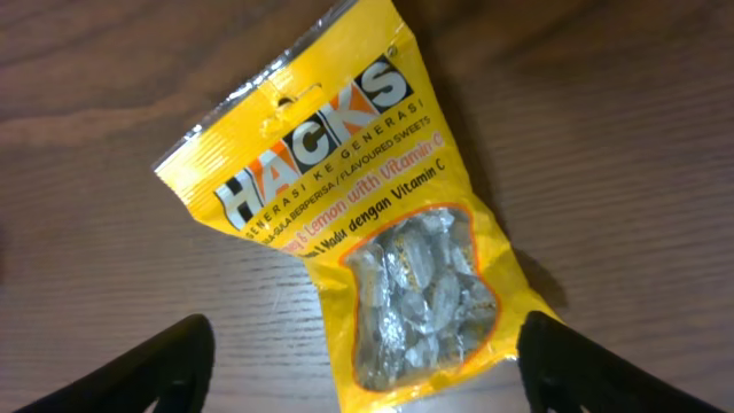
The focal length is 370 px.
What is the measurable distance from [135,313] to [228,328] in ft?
0.202

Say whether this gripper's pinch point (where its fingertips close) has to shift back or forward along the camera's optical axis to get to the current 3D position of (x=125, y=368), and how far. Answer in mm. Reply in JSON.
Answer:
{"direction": "back", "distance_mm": 29}

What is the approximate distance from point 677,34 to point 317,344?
208 mm

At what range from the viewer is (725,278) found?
6.02 inches

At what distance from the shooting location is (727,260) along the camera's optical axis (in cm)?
15.1

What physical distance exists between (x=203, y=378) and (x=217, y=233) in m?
0.115

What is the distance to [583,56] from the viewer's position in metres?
0.141

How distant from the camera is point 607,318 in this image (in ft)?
0.550

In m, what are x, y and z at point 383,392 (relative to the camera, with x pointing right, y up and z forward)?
(0.009, -0.080, 0.159)

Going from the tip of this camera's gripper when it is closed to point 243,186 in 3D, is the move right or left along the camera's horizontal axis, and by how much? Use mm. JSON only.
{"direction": "left", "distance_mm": 48}

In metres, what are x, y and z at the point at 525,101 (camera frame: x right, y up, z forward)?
(0.065, 0.042, 0.149)

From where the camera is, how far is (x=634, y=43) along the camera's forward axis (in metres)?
0.137

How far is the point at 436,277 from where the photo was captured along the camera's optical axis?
0.147 metres

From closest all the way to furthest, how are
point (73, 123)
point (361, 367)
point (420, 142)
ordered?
point (420, 142) < point (361, 367) < point (73, 123)

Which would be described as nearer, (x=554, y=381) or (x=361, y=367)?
(x=554, y=381)

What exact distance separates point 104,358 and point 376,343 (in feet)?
0.644

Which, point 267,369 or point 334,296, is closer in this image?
point 334,296

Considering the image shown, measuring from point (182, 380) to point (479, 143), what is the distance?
0.134 metres

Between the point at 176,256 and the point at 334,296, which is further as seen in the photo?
the point at 176,256

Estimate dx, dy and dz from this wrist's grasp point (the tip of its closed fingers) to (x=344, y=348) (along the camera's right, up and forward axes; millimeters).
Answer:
(-8, -28, 69)

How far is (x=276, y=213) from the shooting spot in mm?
149

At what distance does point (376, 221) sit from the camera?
0.477 feet

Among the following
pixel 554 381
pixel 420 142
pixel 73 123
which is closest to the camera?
pixel 554 381

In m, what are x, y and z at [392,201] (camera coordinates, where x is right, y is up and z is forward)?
(0.011, 0.001, 0.143)

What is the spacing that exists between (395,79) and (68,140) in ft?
0.593

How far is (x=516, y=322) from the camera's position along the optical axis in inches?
5.70

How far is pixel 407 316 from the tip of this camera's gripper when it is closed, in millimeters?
61
